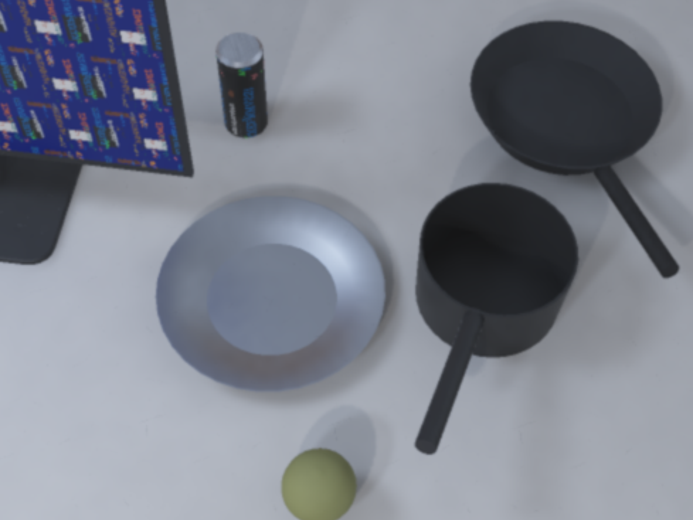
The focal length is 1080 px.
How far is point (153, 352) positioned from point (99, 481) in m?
0.149

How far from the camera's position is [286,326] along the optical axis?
3.878 ft

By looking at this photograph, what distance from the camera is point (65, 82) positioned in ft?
3.512

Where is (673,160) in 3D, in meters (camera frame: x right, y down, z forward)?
(0.407, -0.124, 1.321)

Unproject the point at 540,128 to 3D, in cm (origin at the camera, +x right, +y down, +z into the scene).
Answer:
(24.3, -16.5, 133.9)

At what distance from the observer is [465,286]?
1.213 m

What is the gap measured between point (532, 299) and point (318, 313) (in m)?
0.241

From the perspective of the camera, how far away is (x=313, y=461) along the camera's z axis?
1.029 meters

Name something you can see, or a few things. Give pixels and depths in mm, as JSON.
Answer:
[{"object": "plate", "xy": [269, 294], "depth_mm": 1204}, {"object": "pan", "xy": [573, 109], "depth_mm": 1356}, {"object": "can", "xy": [243, 84], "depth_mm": 1237}, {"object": "ball", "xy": [319, 486], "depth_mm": 1015}]

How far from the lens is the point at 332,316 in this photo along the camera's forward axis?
3.903ft

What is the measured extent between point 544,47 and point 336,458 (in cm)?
64.7

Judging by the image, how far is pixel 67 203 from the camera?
125.7cm

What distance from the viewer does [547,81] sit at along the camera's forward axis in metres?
1.380

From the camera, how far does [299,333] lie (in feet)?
3.863
